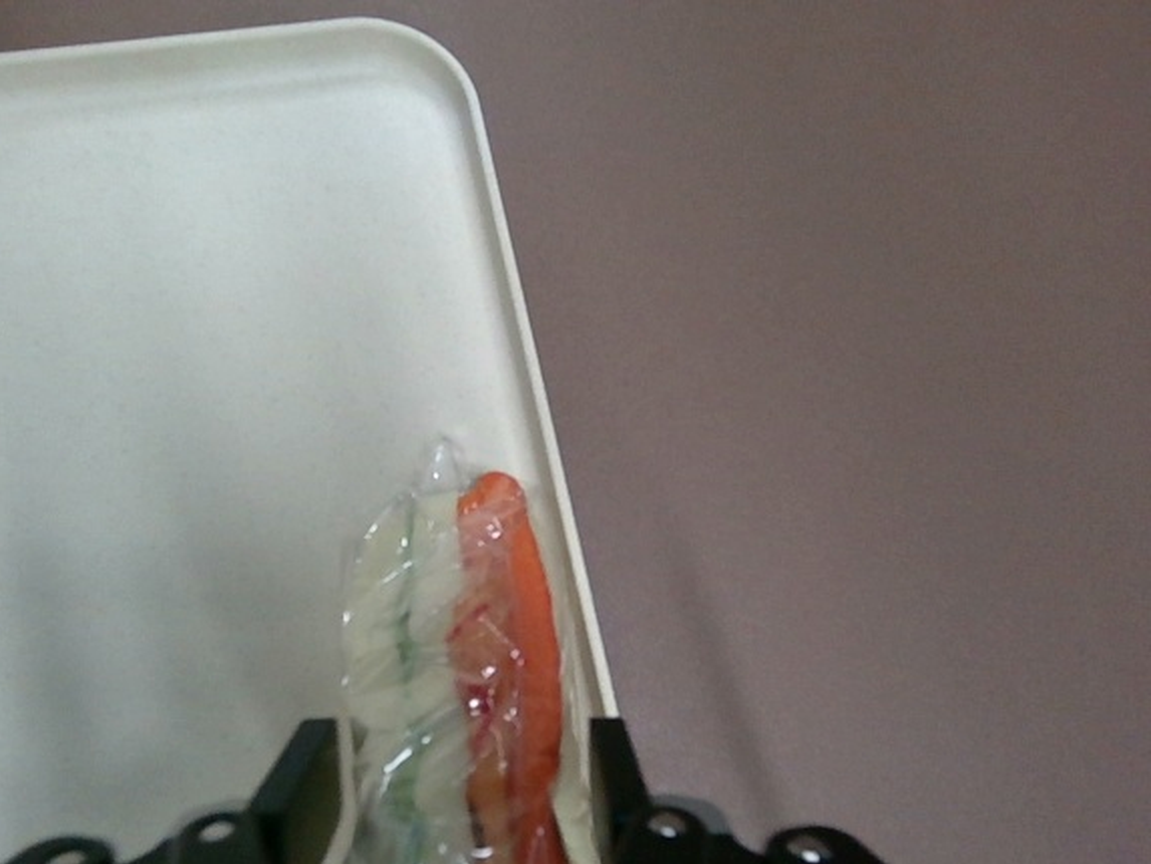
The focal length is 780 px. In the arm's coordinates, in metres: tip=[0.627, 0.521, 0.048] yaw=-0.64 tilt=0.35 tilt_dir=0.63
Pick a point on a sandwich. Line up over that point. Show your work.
Sandwich: pixel (471, 643)
Where the gripper would land: (465, 739)
Offset right in the image: about 0.001 m
Offset up in the image: about 0.021 m
Image right, in the arm's axes = (cos(yaw), sin(yaw)) = (cos(-0.64), sin(-0.64)) = (0.802, -0.597)
Image up, in the arm's axes = (-sin(yaw), cos(yaw)) = (0.597, 0.802)
Move = offset right * image right + offset up * image up = 0.001 * (0.802, -0.597) + 0.021 * (0.597, 0.802) = (0.013, 0.016) m
New position = tip + move = (0.627, 0.521) + (0.013, 0.016) = (0.640, 0.537) m
Length of the move = sqrt(0.013^2 + 0.016^2) = 0.021 m
Lined up before the move (within 0.02 m)? 0.021 >= 0.02, so no
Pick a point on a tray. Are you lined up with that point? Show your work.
Tray: pixel (169, 302)
Where the gripper would land: (465, 739)
Offset right in the image: about -0.083 m
Offset up in the image: about 0.119 m
Image right, in the arm's axes = (cos(yaw), sin(yaw)) = (cos(-0.64), sin(-0.64)) = (0.802, -0.597)
Image up, in the arm's axes = (-sin(yaw), cos(yaw)) = (0.597, 0.802)
Move = offset right * image right + offset up * image up = -0.083 * (0.802, -0.597) + 0.119 * (0.597, 0.802) = (0.004, 0.145) m
New position = tip + move = (0.627, 0.521) + (0.004, 0.145) = (0.631, 0.666) m
Length of the move = sqrt(0.004^2 + 0.145^2) = 0.145 m
Lined up (within 0.02 m)? 0.145 >= 0.02, so no
